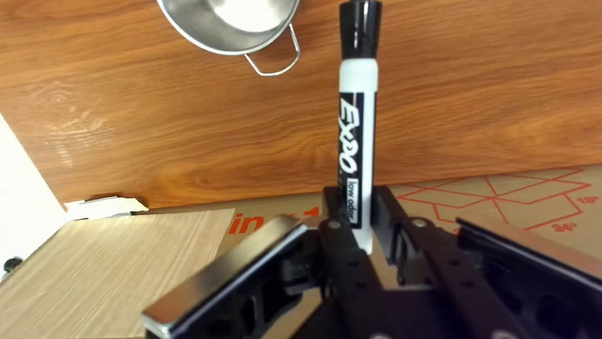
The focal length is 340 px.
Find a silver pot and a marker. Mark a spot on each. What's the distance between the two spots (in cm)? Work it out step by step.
Silver pot: pixel (231, 26), depth ≈ 26.7 cm
Marker: pixel (360, 180), depth ≈ 15.7 cm
Gap across the image ≈ 14.1 cm
Depth gap = 26.7 − 15.7 = 11.0 cm
Straight-line distance = √(gap across the image² + depth gap²) = √(14.1² + 11.0²) = 17.9 cm
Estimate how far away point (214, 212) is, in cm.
36.1
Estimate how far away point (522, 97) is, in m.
0.30
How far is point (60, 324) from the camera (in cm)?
27.6
